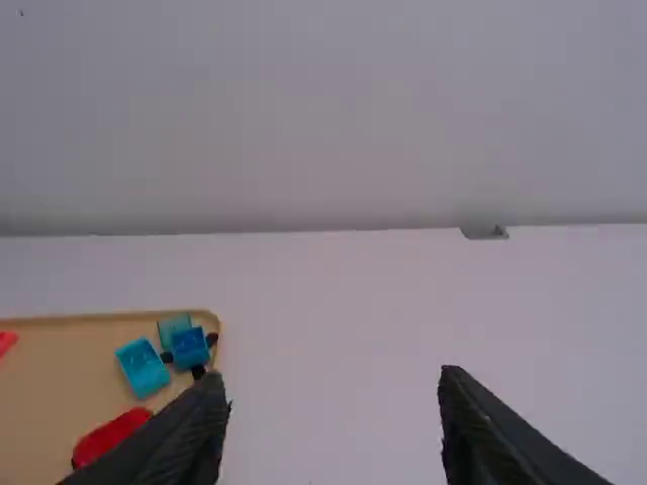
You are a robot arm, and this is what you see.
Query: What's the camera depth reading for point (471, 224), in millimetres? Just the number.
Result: 608
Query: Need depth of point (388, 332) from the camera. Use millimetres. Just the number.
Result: 429
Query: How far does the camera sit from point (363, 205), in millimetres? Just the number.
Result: 594
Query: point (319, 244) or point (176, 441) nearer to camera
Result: point (176, 441)
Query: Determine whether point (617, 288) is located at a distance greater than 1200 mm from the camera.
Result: no
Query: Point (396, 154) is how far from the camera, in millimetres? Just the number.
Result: 547
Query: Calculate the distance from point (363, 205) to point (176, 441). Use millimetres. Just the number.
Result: 541
